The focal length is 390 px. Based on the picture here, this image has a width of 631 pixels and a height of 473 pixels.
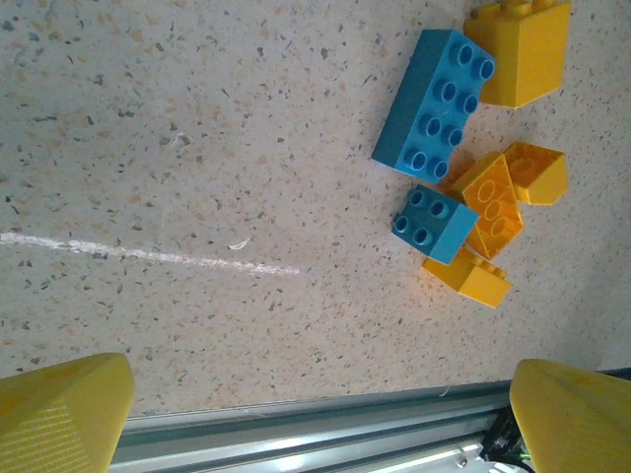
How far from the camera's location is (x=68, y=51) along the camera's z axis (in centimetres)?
12.1

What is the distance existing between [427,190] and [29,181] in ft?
0.579

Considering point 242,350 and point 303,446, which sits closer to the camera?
point 242,350

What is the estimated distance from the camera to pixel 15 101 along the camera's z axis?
12.0cm

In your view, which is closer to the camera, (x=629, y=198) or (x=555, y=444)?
(x=555, y=444)

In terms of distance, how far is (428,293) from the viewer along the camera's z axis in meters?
0.261

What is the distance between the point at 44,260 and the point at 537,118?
0.891 ft

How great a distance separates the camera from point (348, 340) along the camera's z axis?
0.243 metres

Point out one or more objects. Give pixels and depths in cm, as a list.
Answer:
- grey metal rail (296, 434): 26.1 cm

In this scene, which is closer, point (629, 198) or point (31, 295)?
point (31, 295)

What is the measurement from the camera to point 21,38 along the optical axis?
115 mm

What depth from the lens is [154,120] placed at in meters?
0.140

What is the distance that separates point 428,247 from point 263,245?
0.083 m

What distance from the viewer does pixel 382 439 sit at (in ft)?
1.036

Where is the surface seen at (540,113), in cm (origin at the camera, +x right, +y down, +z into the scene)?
(14.0, -7.6, 23.7)

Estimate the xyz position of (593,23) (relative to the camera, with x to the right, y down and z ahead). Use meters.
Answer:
(0.164, -0.126, 0.225)

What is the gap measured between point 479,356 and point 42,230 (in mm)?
330

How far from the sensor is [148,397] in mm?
191
